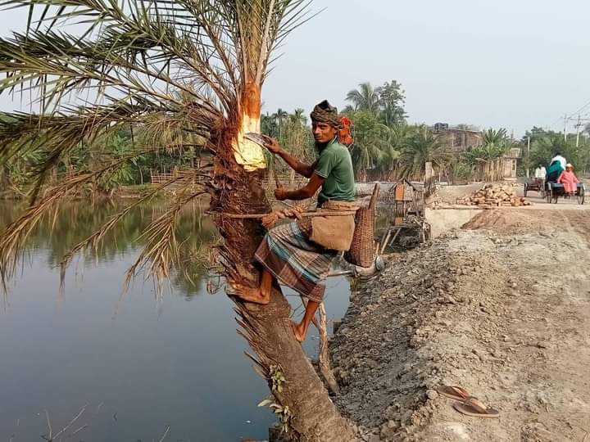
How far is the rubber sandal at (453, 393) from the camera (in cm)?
449.0
